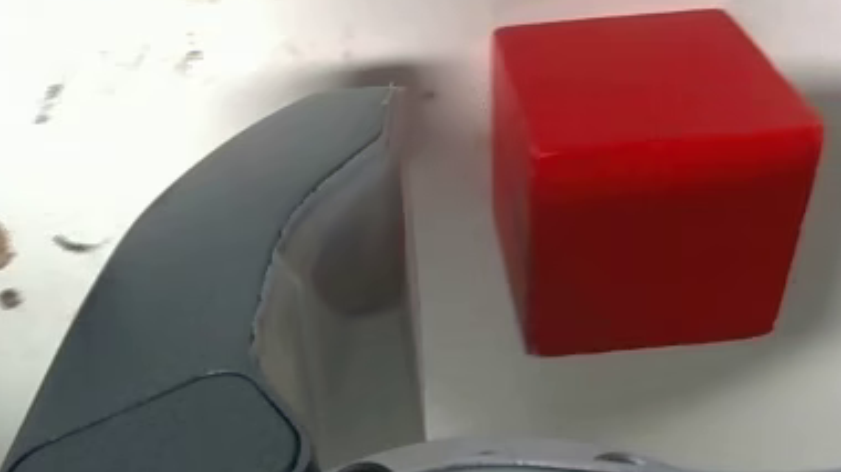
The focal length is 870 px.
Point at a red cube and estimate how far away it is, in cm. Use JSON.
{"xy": [656, 149], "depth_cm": 11.4}
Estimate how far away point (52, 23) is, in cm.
14.3
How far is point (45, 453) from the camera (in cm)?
7.0
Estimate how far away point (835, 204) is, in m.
0.17
